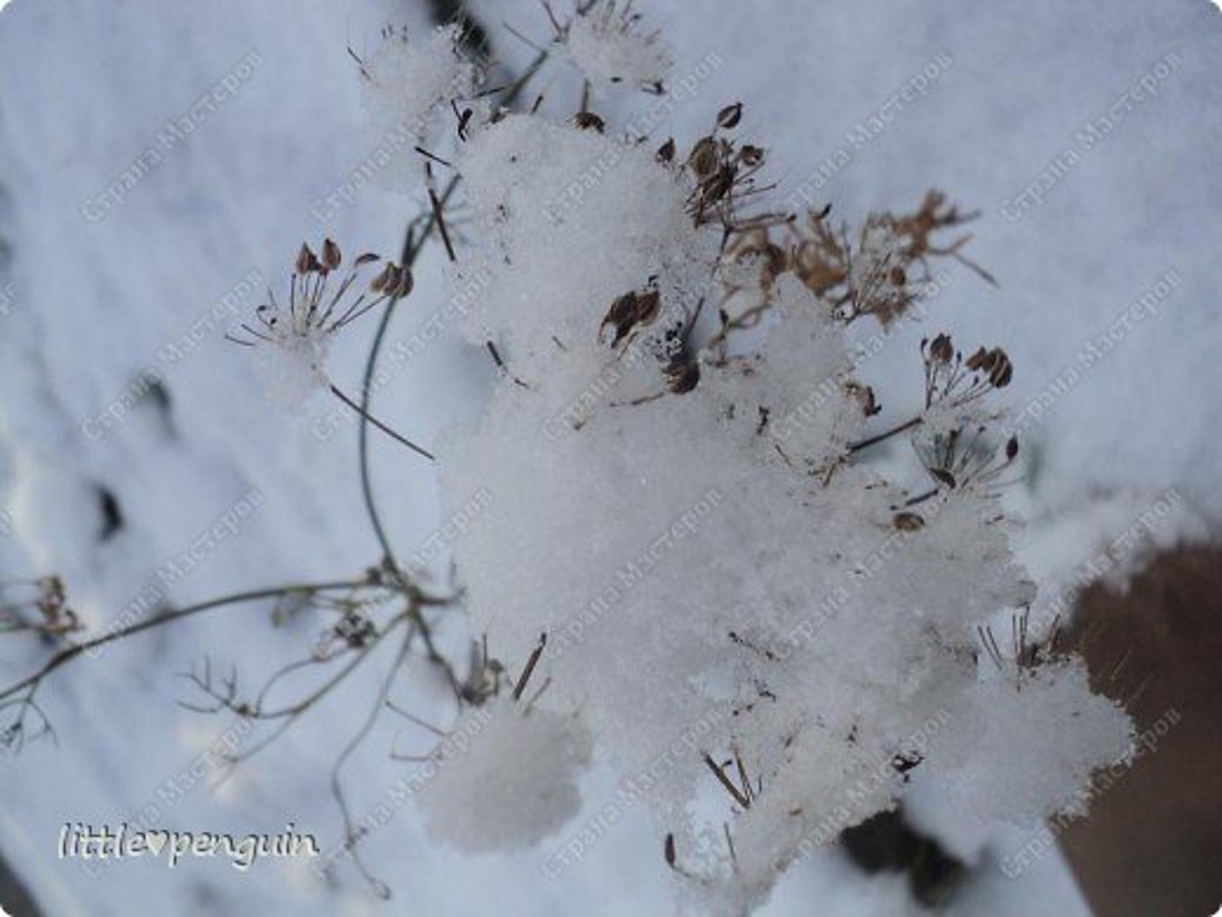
Could you estimate how far the curved stem at (386, 316) is from the camera?
~25cm
Give the depth of the spot at pixel (104, 440) relative to the camera.
~26cm
Tell me how much more distant the spot at pixel (163, 699) is than the spot at pixel (689, 471).
~5cm
